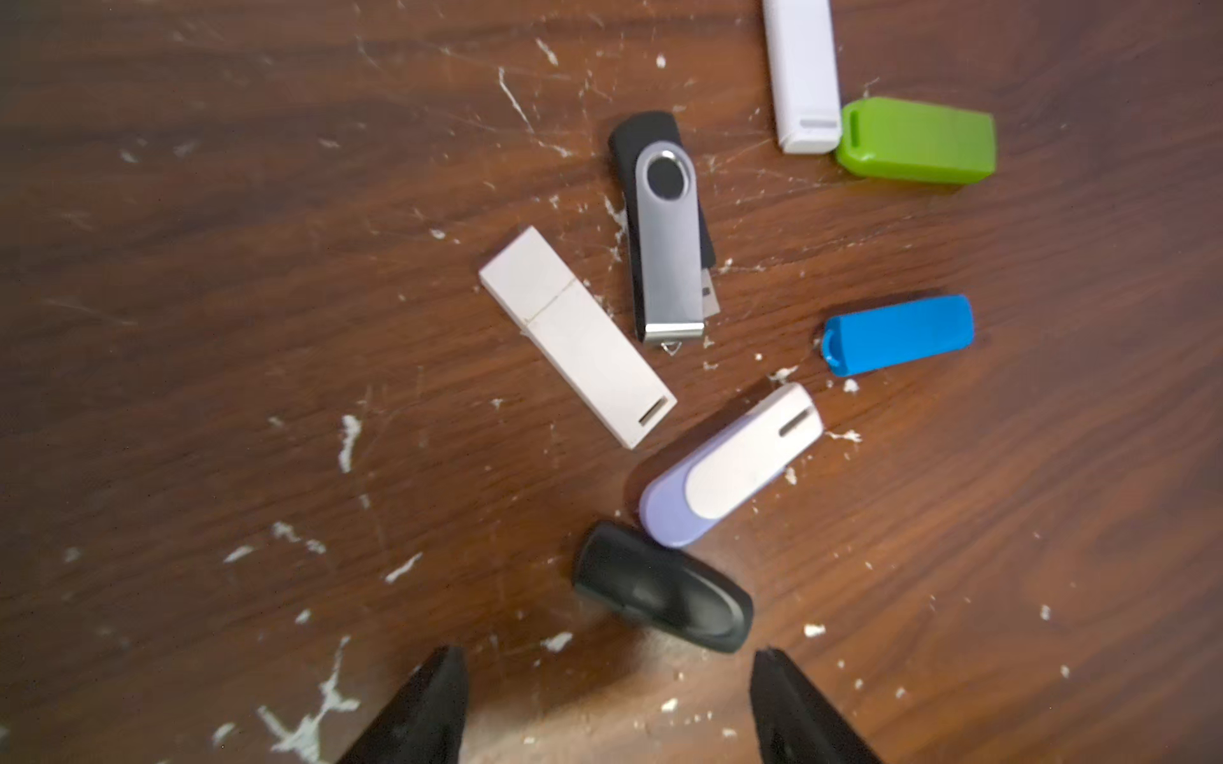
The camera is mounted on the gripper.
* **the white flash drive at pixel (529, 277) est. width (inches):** 0.7
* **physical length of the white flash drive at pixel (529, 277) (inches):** 2.3
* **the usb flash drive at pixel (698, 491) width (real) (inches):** 0.8
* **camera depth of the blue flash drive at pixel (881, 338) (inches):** 5.5
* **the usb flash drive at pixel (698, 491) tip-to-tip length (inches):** 2.5
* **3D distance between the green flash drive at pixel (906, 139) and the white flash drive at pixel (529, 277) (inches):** 5.3
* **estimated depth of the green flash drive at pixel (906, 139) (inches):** 5.6
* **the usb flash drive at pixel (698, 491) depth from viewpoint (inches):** 4.7
